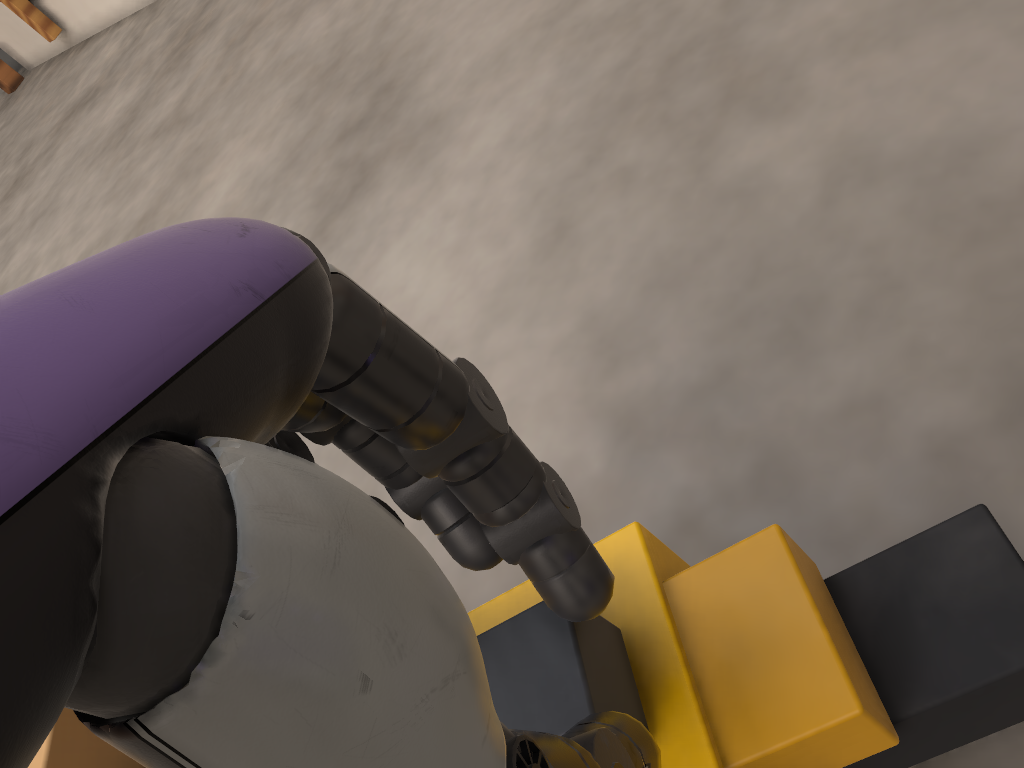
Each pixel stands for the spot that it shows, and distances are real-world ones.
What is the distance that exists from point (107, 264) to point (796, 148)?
55.0 centimetres

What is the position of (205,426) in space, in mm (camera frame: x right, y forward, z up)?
(-48, 143, -7)

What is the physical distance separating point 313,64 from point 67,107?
1.074m

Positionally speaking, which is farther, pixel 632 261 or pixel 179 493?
pixel 632 261

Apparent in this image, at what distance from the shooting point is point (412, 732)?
5.52 inches

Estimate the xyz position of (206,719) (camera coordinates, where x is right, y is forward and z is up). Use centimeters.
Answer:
(-4.1, 12.4, -4.5)

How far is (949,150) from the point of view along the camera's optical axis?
1.776 feet

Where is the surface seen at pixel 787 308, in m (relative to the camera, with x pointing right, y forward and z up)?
(0.165, 0.551, 0.045)

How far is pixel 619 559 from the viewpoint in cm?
36.6

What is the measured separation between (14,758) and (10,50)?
2931mm

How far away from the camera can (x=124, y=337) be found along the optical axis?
135 millimetres

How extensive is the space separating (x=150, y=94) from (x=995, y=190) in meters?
1.550

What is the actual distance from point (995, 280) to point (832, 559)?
172mm

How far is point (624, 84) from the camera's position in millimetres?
780

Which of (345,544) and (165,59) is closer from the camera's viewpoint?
(345,544)

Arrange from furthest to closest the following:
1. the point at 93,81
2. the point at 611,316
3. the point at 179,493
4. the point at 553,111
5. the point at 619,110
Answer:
the point at 93,81
the point at 553,111
the point at 619,110
the point at 611,316
the point at 179,493

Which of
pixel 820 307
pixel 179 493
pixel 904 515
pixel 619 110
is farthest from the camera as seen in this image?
pixel 619 110

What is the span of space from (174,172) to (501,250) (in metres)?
0.805

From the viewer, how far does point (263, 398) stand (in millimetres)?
166

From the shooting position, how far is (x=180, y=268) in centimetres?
16.0

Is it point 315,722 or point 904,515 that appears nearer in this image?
point 315,722

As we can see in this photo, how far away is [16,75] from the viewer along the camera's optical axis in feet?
8.356

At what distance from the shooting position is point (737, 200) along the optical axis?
24.60 inches
